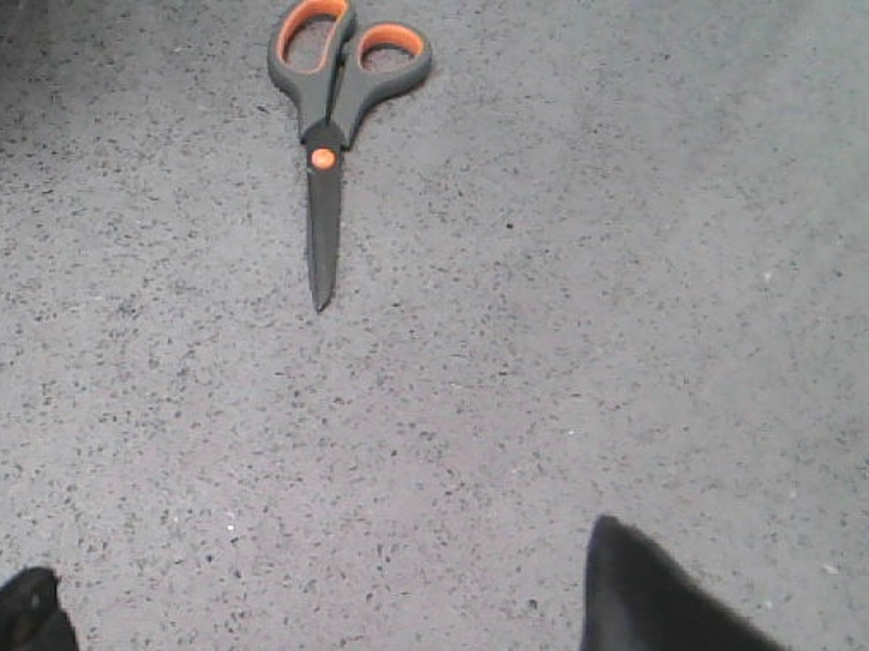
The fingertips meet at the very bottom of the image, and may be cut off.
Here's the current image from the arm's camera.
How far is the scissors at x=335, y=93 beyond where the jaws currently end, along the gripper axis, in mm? Around 325 millimeters
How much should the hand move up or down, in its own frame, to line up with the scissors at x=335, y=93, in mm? 62 millimeters up
